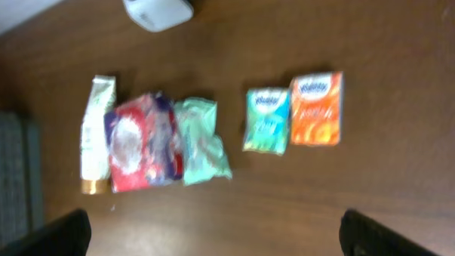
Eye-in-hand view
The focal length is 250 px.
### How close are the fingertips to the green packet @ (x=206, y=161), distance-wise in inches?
9.5 inches

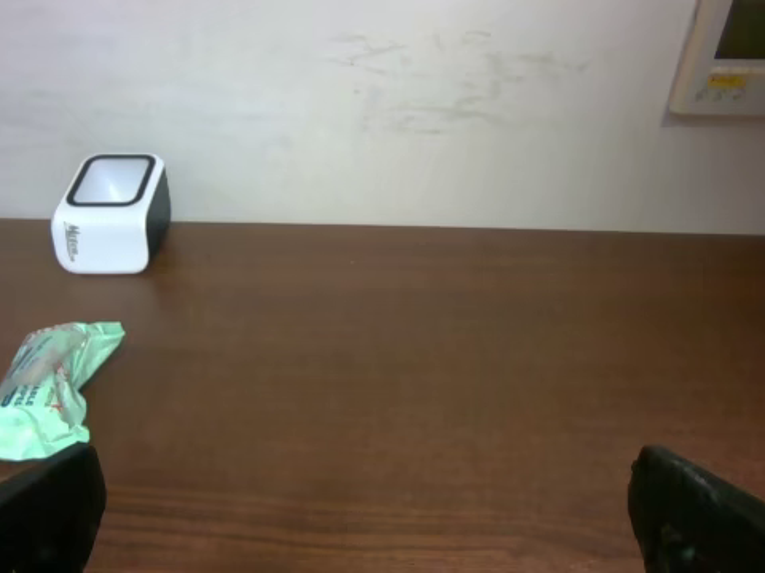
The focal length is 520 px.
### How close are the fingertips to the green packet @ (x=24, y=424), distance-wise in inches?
11.1 inches

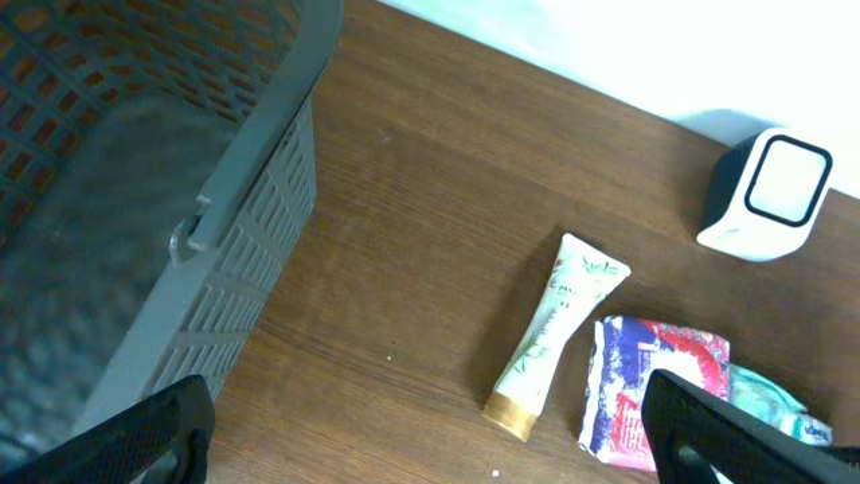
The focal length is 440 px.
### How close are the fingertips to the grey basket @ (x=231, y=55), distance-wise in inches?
13.8 inches

